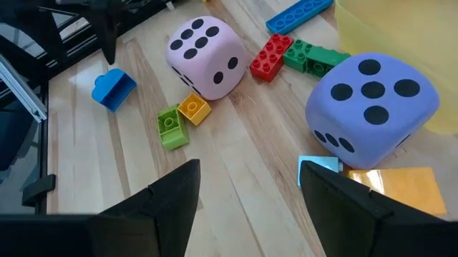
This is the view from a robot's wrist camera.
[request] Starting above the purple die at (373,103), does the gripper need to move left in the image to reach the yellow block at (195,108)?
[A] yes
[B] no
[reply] [A] yes
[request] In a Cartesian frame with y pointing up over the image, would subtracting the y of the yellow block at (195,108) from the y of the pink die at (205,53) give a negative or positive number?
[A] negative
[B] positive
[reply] [B] positive
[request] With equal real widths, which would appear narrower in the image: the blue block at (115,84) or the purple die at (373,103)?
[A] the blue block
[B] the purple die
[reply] [A] the blue block
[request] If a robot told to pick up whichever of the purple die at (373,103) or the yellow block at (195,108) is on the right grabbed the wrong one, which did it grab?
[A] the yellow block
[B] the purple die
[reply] [A] the yellow block
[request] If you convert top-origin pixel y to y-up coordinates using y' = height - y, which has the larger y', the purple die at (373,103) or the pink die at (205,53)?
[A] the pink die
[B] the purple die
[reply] [A] the pink die
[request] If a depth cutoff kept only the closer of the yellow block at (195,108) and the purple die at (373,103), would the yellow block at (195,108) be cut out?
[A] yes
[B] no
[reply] [A] yes
